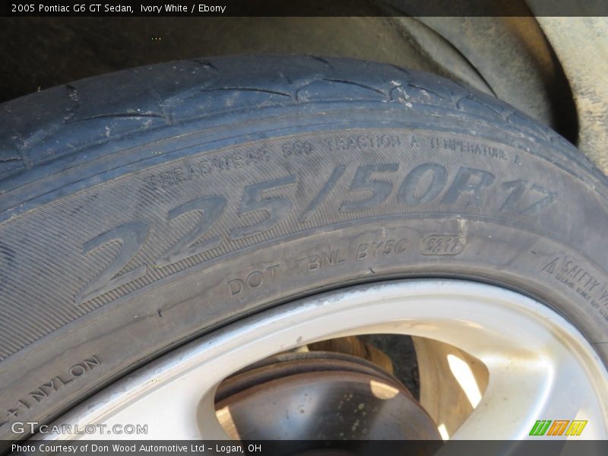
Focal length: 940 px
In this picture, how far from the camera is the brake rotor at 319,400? Roughly 660 mm.
